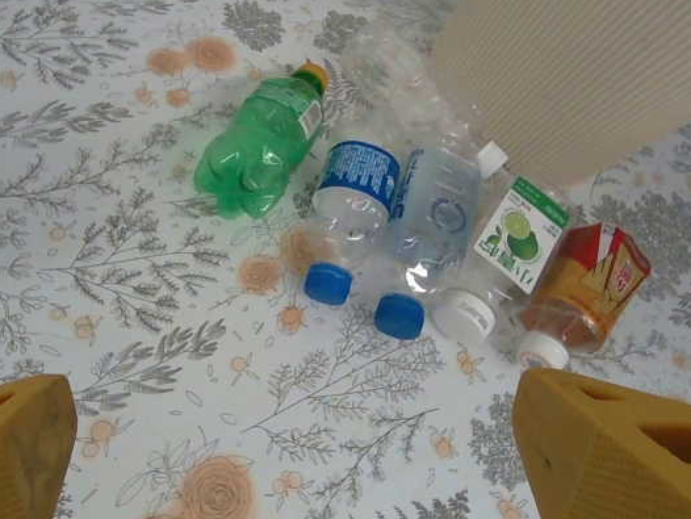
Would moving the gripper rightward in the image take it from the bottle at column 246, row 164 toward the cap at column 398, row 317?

yes

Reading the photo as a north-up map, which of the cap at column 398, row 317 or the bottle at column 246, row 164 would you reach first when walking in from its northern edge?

the bottle

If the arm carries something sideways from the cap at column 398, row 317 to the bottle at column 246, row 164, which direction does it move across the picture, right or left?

left

